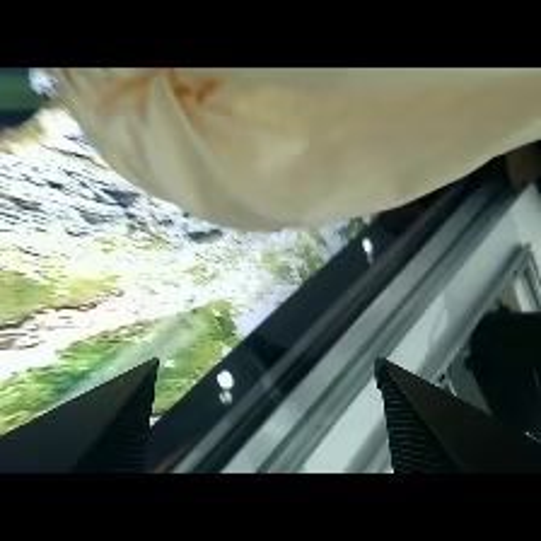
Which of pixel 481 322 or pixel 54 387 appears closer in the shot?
pixel 54 387

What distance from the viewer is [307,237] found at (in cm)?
52.1

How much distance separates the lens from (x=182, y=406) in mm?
429

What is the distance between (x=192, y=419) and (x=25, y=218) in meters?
0.187

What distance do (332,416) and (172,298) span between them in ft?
0.633

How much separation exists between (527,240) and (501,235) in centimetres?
6.3

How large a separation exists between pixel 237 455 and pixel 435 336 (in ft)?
0.880

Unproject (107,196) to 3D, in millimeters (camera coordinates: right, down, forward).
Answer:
(-98, -56, 392)

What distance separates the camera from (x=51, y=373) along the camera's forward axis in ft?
1.191

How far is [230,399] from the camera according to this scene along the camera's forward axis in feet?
1.501

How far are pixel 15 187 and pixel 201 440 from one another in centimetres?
22.3

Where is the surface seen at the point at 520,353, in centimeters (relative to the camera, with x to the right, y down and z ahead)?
(26.0, 7.2, 56.2)

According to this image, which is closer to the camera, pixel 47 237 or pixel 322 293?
pixel 47 237

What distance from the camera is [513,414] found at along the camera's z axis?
0.595m

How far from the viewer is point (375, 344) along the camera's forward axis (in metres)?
0.561

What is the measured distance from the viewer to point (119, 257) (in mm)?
395

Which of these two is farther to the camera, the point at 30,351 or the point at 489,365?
the point at 489,365

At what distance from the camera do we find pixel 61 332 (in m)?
0.367

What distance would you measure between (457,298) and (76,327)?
1.410 ft

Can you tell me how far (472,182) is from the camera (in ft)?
2.271

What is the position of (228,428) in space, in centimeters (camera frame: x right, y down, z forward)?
(-1.9, 11.6, 45.3)
